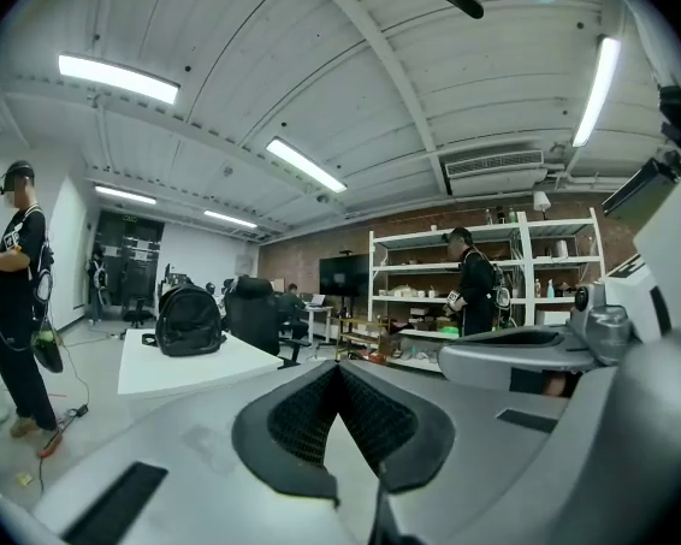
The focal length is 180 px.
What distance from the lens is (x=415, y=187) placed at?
2.804 meters

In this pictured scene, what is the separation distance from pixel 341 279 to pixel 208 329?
8.772 ft

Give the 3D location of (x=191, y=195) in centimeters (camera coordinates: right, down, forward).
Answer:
(-306.2, -159.9, 295.5)

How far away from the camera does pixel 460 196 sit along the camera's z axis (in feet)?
7.858

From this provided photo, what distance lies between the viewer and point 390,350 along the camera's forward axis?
7.712 feet

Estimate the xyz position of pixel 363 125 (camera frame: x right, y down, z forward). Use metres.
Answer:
(0.270, -1.629, 1.692)

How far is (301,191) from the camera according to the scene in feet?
9.180

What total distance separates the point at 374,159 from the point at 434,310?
236.7cm

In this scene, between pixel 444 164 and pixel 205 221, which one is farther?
pixel 205 221

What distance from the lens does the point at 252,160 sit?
2072 mm

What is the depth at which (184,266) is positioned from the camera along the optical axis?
3650 millimetres

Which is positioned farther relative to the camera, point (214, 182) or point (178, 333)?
point (214, 182)

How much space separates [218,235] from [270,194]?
7.776ft

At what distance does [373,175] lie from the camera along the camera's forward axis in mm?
2614

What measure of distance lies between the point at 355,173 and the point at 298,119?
1205 mm

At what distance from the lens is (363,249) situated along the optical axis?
3489mm

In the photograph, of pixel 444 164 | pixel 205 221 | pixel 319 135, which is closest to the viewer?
pixel 319 135

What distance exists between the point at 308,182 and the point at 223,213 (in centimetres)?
209.7

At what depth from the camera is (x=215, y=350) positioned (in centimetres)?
70.2

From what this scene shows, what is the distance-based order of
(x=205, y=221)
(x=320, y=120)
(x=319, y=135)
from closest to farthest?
1. (x=320, y=120)
2. (x=319, y=135)
3. (x=205, y=221)

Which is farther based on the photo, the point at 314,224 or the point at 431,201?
the point at 314,224

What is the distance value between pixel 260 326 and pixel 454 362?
159.1 centimetres

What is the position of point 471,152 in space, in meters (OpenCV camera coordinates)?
(1.682, -1.535, 1.798)
